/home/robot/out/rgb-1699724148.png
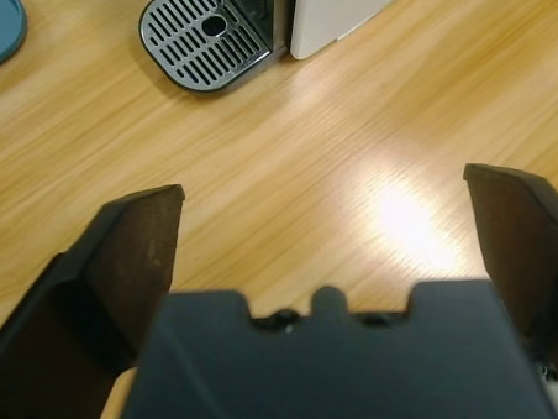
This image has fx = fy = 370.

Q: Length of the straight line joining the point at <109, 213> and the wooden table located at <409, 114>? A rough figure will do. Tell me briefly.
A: approx 0.29 m
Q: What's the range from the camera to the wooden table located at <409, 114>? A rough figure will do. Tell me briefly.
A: Somewhere near 0.32 m.
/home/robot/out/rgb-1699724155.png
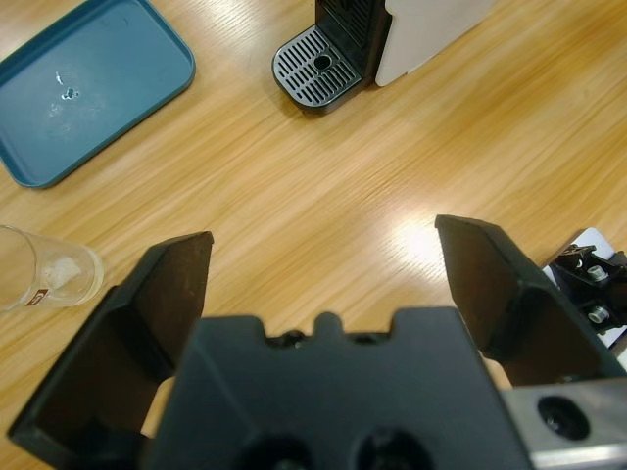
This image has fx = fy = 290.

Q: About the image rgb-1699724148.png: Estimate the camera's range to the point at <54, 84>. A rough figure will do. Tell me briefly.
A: Estimated at 0.31 m.
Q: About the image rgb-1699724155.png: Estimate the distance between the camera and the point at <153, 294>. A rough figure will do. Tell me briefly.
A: Looks like 0.08 m.
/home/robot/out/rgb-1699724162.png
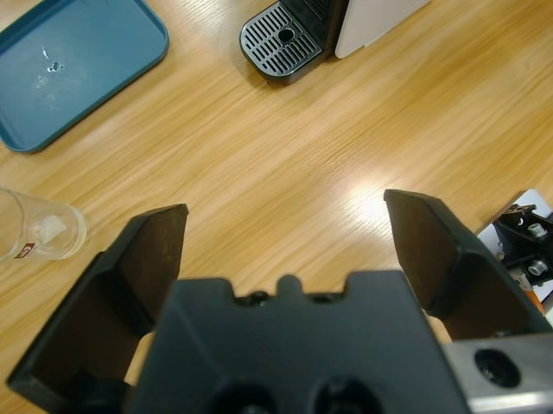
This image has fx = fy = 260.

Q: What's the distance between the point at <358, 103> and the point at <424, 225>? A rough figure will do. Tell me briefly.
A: They're about 0.28 m apart.
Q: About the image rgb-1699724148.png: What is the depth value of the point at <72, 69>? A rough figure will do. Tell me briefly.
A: 0.31 m.
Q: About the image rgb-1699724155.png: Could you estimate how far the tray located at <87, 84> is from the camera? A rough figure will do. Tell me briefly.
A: That's 0.33 m.
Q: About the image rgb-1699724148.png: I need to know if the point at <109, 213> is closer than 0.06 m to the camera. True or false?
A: false
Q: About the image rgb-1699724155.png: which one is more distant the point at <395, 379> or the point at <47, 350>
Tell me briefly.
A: I think the point at <47, 350>.
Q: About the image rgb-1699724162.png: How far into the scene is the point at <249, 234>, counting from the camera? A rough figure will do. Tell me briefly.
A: It's 0.31 m away.
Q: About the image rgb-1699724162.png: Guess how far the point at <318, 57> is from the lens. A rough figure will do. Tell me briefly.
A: Around 0.30 m.
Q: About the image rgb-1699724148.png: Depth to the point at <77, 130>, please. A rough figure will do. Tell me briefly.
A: The point at <77, 130> sits about 0.31 m away.
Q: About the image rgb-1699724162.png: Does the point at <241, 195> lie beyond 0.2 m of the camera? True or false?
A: true
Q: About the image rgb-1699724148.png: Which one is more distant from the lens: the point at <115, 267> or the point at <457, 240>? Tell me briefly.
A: The point at <457, 240> is more distant.
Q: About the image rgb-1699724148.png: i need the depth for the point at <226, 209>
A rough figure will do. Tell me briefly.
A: Approximately 0.31 m.
